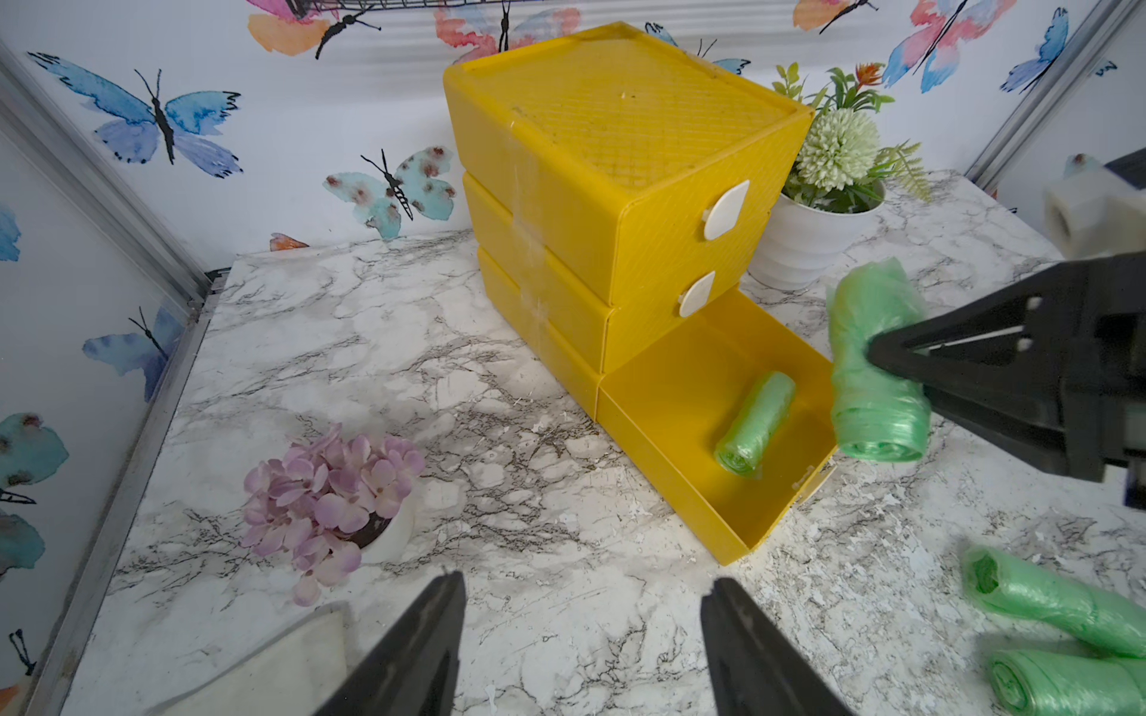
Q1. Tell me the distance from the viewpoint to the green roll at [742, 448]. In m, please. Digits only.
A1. 0.339

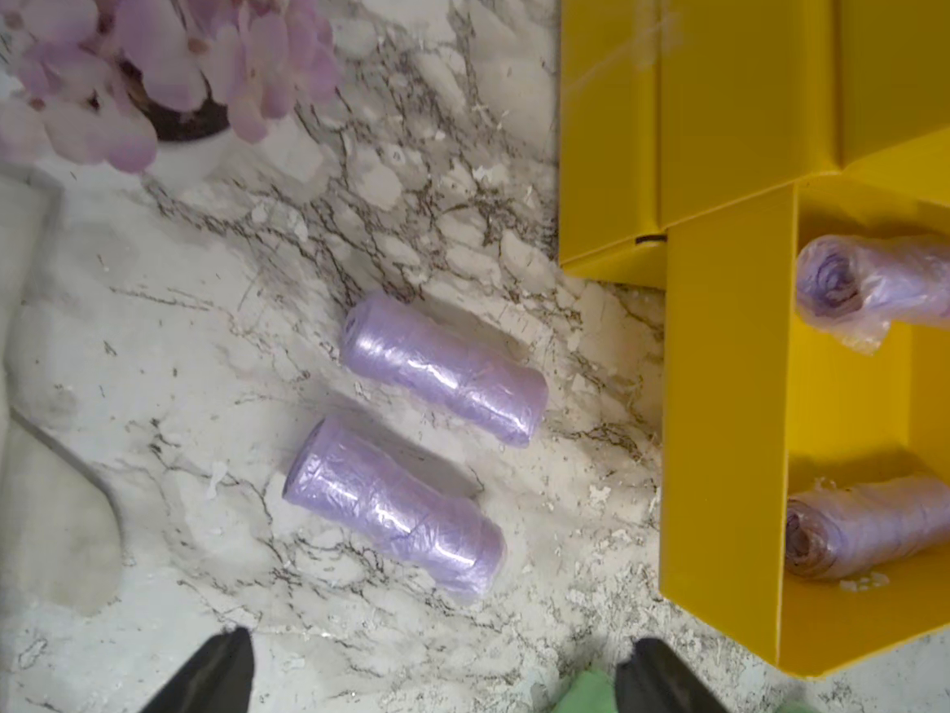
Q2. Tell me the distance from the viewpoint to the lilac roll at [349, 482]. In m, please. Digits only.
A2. 0.226

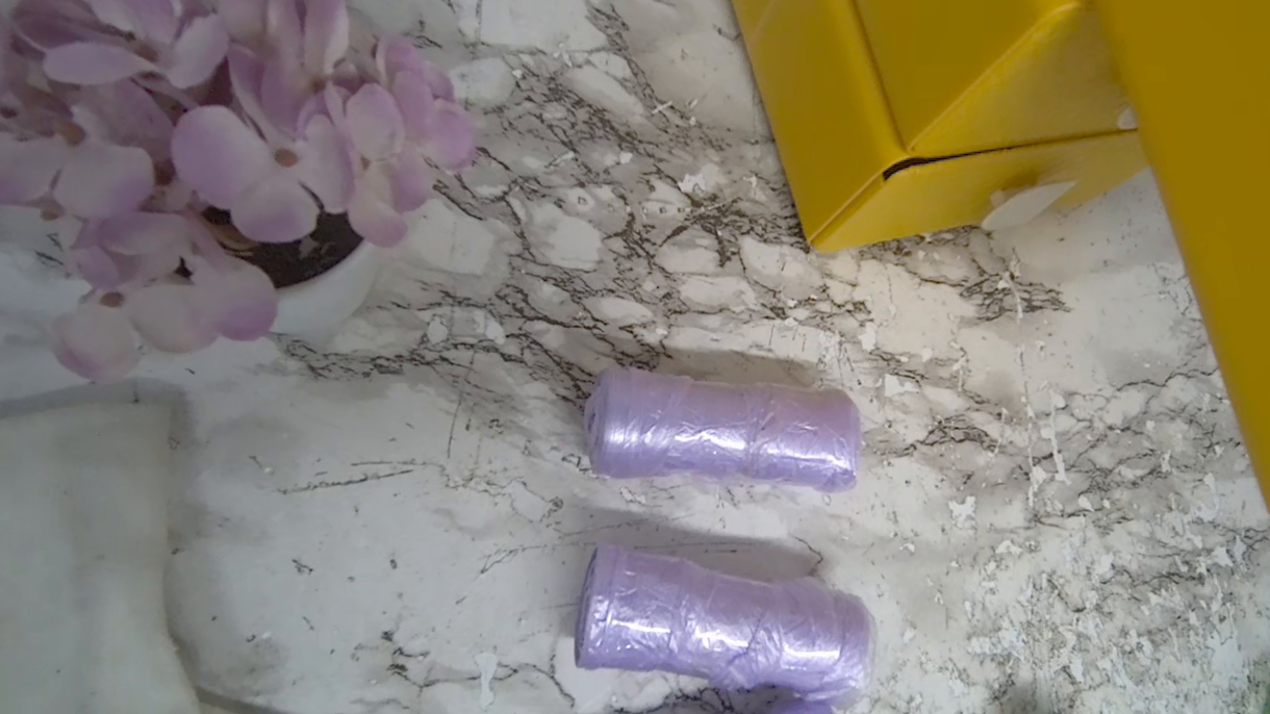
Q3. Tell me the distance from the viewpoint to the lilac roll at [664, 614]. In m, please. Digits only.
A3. 0.223

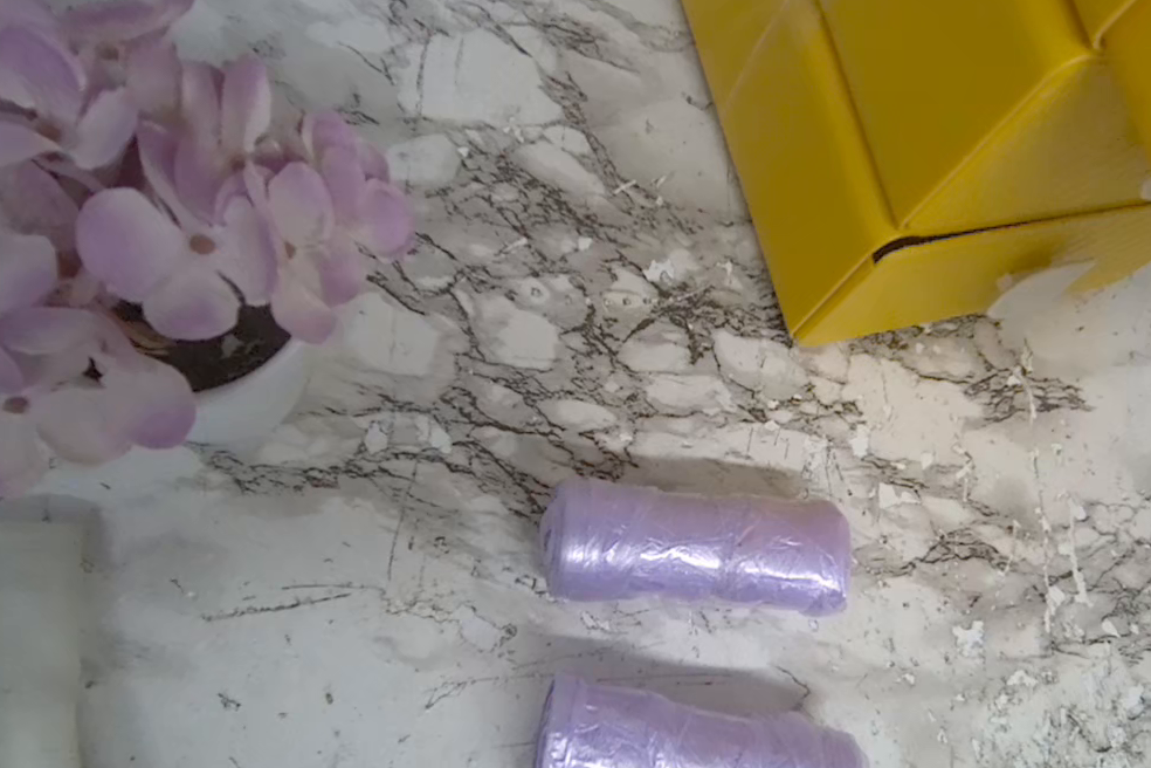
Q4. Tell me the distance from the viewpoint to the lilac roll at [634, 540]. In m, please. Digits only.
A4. 0.240

